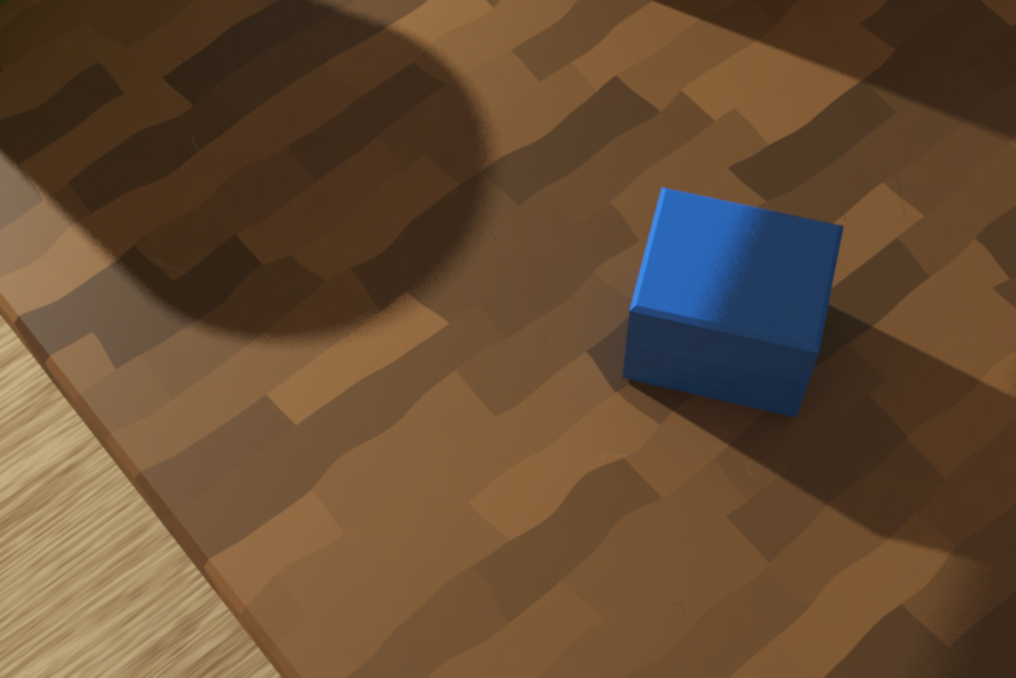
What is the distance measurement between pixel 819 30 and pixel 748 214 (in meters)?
0.096

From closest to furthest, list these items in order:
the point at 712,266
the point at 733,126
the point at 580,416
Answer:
the point at 712,266
the point at 580,416
the point at 733,126

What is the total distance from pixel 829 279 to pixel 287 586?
144 millimetres

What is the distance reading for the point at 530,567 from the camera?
0.371m

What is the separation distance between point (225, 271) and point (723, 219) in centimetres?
12.9

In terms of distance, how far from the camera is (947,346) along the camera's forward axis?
0.396m

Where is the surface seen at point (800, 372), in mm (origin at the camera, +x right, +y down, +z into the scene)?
(67, 8, 365)

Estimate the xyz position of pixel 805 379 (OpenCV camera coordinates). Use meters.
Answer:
(0.069, 0.009, 0.368)

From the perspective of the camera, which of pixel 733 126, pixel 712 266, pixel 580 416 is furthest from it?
pixel 733 126

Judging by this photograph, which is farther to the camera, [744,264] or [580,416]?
[580,416]

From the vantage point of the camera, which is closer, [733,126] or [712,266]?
[712,266]

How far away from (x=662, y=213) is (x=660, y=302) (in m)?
0.024

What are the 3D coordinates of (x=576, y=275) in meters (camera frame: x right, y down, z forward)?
(0.018, -0.016, 0.407)

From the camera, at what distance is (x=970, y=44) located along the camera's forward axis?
438mm

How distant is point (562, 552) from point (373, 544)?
45mm

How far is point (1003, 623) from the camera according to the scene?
14.28 inches

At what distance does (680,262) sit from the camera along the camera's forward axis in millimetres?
365

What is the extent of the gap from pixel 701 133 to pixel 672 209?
61 millimetres

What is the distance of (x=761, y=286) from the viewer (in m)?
0.362

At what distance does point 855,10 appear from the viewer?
44.4 cm

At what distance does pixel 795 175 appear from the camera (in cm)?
42.0

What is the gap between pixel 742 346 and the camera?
362mm

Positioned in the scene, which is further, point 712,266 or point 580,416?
point 580,416
